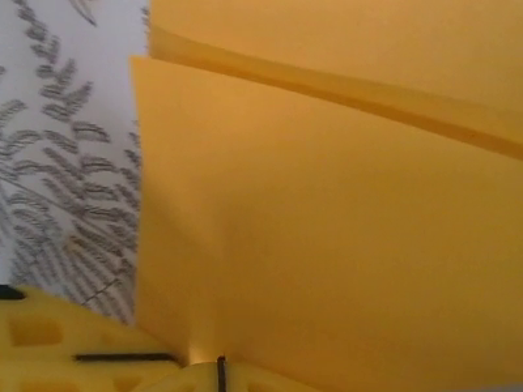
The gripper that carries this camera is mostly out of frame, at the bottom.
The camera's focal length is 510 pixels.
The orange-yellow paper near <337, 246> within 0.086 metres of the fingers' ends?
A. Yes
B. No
A. Yes
